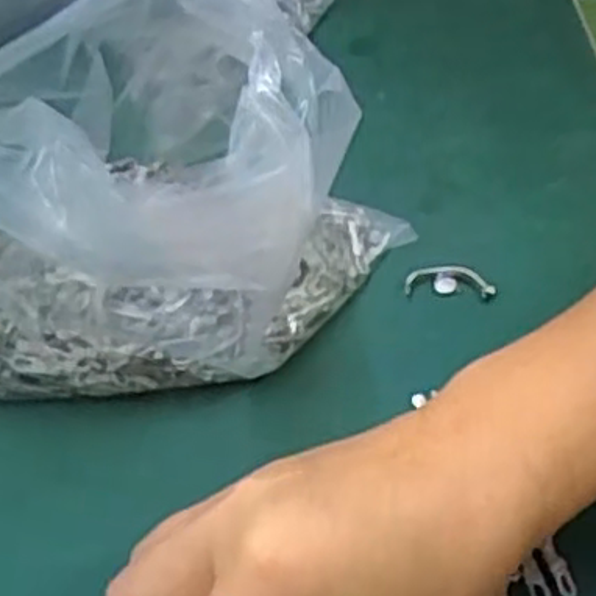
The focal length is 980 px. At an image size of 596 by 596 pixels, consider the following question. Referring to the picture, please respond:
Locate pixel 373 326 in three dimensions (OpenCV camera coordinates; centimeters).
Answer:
(3.0, 1.2, 39.0)

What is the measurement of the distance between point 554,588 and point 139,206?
17.6 centimetres

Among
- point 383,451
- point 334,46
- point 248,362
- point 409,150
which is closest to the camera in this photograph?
point 383,451

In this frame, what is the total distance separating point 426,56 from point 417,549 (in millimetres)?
342

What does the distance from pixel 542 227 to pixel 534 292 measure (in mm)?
40

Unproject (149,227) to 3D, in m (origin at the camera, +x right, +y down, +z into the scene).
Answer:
(-0.046, -0.022, 0.300)

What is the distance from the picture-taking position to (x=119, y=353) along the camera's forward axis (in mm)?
360

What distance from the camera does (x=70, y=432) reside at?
361 mm

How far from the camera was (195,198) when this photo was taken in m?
0.299

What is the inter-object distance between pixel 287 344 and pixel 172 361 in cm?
4.4

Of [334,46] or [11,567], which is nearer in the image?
[11,567]

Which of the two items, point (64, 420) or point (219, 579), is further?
point (64, 420)

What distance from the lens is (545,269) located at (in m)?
0.404

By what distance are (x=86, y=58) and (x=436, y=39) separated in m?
0.220

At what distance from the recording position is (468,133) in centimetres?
46.8

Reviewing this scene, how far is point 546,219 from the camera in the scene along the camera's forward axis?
0.425 meters

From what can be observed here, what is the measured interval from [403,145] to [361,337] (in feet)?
0.383

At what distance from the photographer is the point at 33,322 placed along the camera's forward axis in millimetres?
362

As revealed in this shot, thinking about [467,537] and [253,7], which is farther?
[253,7]

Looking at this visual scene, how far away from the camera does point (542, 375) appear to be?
0.275 meters

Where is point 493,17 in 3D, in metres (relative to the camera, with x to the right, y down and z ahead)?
(0.109, -0.155, 0.550)

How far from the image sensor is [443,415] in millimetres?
276

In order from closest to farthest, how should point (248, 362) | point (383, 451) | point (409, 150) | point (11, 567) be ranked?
point (383, 451) < point (11, 567) < point (248, 362) < point (409, 150)
